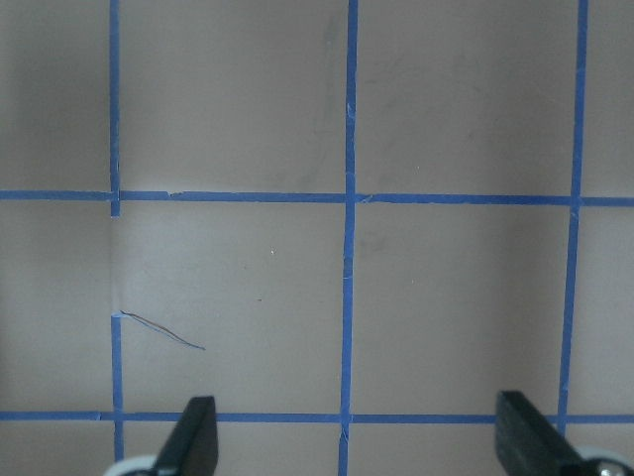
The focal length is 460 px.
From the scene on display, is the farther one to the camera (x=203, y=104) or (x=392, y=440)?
(x=392, y=440)

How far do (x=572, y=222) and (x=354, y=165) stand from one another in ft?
0.783

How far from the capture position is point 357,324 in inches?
19.41

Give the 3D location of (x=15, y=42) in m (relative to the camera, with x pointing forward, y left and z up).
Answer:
(0.465, 0.309, 0.199)

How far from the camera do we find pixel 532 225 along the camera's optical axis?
486mm

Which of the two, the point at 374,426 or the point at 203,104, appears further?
the point at 374,426

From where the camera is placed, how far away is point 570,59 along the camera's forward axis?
1.549ft

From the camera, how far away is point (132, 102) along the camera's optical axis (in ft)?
1.547

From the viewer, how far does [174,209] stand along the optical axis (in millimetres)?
481

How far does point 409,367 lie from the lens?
0.497 meters

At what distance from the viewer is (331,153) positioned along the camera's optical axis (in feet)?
1.567

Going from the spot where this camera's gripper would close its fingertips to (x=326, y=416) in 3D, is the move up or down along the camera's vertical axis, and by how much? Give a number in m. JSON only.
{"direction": "down", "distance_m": 0.136}

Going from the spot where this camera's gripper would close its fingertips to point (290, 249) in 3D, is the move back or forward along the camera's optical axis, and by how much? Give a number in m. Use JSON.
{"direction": "forward", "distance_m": 0.326}

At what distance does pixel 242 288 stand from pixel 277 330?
5.9 cm

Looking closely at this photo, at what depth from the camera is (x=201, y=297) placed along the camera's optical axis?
0.489 m

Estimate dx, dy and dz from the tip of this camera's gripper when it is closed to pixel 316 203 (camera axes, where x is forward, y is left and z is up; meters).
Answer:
(0.322, 0.014, 0.093)

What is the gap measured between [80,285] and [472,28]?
486mm

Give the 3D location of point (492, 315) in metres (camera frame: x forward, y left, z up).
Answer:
(0.494, -0.186, -0.083)

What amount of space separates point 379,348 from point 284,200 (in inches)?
7.39

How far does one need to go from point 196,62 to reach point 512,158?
0.340 meters

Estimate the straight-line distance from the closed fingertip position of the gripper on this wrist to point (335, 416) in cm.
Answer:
36.7

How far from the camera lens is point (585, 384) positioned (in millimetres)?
501

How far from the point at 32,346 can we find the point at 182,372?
0.536ft

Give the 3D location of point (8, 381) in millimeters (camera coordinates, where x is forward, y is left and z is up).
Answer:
(495, 336, -155)
